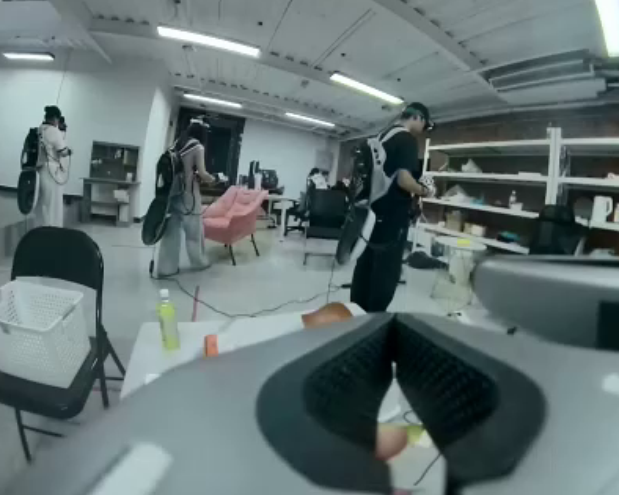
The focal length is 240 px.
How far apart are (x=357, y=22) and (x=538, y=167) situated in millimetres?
2915

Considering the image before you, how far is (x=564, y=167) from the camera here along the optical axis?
1558 millimetres

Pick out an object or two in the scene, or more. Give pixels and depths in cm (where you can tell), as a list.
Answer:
- bottle [167, 318]
- bowl [330, 311]: 108.4 cm

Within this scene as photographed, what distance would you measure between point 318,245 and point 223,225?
166.7 cm

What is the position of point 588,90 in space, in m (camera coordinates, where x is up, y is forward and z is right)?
(1.591, 0.977, 2.867)

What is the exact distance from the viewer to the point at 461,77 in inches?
87.34

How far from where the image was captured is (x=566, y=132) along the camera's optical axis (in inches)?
59.79

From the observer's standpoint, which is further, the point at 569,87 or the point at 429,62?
the point at 429,62

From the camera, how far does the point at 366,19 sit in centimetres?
174.6

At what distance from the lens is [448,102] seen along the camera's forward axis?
3121 millimetres

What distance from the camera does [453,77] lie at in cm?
230.5

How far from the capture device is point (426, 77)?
8.562 ft

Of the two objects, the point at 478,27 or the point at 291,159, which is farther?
the point at 291,159

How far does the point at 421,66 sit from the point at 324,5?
160.5 centimetres

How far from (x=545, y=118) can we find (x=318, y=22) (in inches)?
126.24

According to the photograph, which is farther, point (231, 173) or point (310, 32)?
point (231, 173)

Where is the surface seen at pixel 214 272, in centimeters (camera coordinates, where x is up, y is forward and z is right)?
(-27.9, 262.9, -100.5)

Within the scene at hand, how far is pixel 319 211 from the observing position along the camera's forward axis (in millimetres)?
3239
